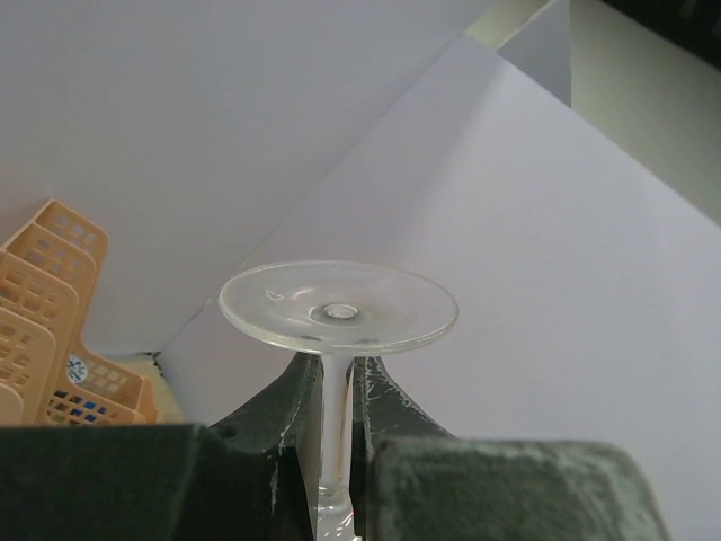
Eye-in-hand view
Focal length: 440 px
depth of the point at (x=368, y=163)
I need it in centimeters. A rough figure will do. Around 86 centimeters.
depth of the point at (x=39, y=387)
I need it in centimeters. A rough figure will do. Around 42 centimeters.
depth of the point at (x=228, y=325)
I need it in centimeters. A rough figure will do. Around 91 centimeters.
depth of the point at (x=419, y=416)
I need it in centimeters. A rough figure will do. Around 8 centimeters.
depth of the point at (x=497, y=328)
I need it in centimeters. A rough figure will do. Around 73 centimeters.
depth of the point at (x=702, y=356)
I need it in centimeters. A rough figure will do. Around 63 centimeters.
